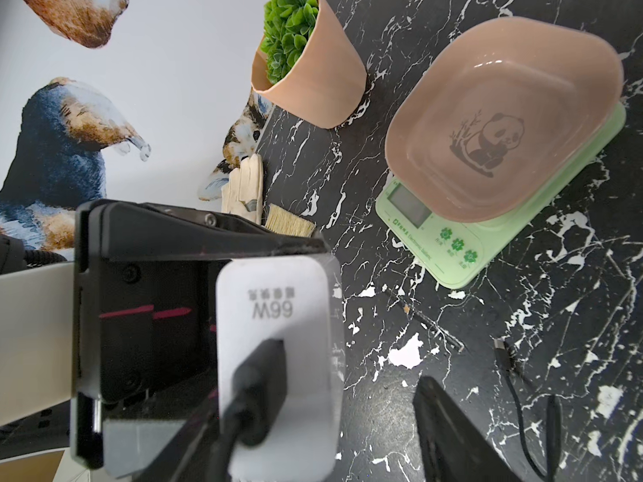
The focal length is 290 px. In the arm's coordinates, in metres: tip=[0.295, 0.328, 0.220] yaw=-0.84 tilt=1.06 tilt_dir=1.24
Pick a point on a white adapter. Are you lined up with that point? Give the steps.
White adapter: pixel (278, 295)
Going straight down, the gripper lands at: (495, 373)
Error right in the image ~ 0.016 m (measured in the arm's xy plane; from this camera angle, the point appears left of the landing spot)
Error up in the image ~ 0.022 m
Image right, in the arm's axes = (cos(yaw), sin(yaw)) = (cos(-0.84), sin(-0.84)) = (0.667, -0.745)
Image up, in the arm's axes = (-sin(yaw), cos(yaw)) = (0.745, 0.667)
Move = error right * image right + error up * image up = 0.016 * (0.667, -0.745) + 0.022 * (0.745, 0.667) = (0.027, 0.003) m
Goal = tip + move = (0.295, 0.328) + (0.027, 0.003) = (0.322, 0.331) m
Length of the move = sqrt(0.027**2 + 0.003**2) = 0.027 m
Lined up (within 0.02 m)? 0.027 >= 0.02, so no
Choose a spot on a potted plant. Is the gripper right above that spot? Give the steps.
Potted plant: pixel (307, 67)
Going straight down, the gripper lands at: (495, 373)
Error right in the image ~ -0.111 m
Error up in the image ~ 0.303 m
Image right, in the arm's axes = (cos(yaw), sin(yaw)) = (cos(-0.84), sin(-0.84)) = (0.667, -0.745)
Image up, in the arm's axes = (-sin(yaw), cos(yaw)) = (0.745, 0.667)
Move = error right * image right + error up * image up = -0.111 * (0.667, -0.745) + 0.303 * (0.745, 0.667) = (0.152, 0.285) m
Goal = tip + move = (0.295, 0.328) + (0.152, 0.285) = (0.447, 0.613) m
Length of the move = sqrt(0.152**2 + 0.285**2) = 0.323 m
Lined up (within 0.02 m)? 0.323 >= 0.02, so no
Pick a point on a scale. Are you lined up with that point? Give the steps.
Scale: pixel (454, 249)
Going straight down, the gripper lands at: (495, 373)
Error right in the image ~ -0.009 m
Error up in the image ~ 0.097 m
Image right, in the arm's axes = (cos(yaw), sin(yaw)) = (cos(-0.84), sin(-0.84)) = (0.667, -0.745)
Image up, in the arm's axes = (-sin(yaw), cos(yaw)) = (0.745, 0.667)
Move = error right * image right + error up * image up = -0.009 * (0.667, -0.745) + 0.097 * (0.745, 0.667) = (0.066, 0.071) m
Goal = tip + move = (0.295, 0.328) + (0.066, 0.071) = (0.361, 0.399) m
Length of the move = sqrt(0.066**2 + 0.071**2) = 0.097 m
Lined up (within 0.02 m)? 0.097 >= 0.02, so no
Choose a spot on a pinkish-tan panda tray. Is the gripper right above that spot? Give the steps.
Pinkish-tan panda tray: pixel (514, 96)
Going straight down, the gripper lands at: (495, 373)
Error right in the image ~ 0.066 m
Error up in the image ~ 0.200 m
Image right, in the arm's axes = (cos(yaw), sin(yaw)) = (cos(-0.84), sin(-0.84)) = (0.667, -0.745)
Image up, in the arm's axes = (-sin(yaw), cos(yaw)) = (0.745, 0.667)
Move = error right * image right + error up * image up = 0.066 * (0.667, -0.745) + 0.200 * (0.745, 0.667) = (0.193, 0.084) m
Goal = tip + move = (0.295, 0.328) + (0.193, 0.084) = (0.488, 0.412) m
Length of the move = sqrt(0.193**2 + 0.084**2) = 0.210 m
Lined up (within 0.02 m)? 0.210 >= 0.02, so no
